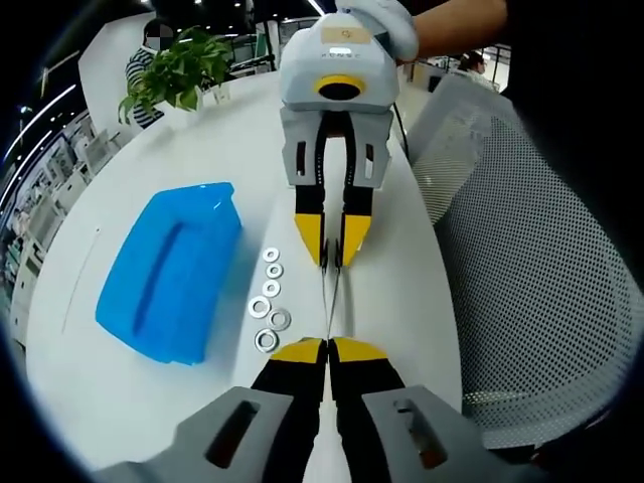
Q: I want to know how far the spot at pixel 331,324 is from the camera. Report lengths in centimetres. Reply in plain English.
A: The spot at pixel 331,324 sits 15.7 cm from the camera.
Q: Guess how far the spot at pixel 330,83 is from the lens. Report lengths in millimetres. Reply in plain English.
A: Relative to the camera, the spot at pixel 330,83 sits at a depth of 84 mm.
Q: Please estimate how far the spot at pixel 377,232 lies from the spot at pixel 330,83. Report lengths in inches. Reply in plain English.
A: The actual distance between the spot at pixel 377,232 and the spot at pixel 330,83 is close to 6.0 in.
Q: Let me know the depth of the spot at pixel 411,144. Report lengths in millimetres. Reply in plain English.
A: The depth of the spot at pixel 411,144 is 325 mm.
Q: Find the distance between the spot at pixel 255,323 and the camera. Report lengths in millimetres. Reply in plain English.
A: The estimated depth of the spot at pixel 255,323 from the camera is 158 mm.
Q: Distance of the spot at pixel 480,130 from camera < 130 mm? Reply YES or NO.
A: NO
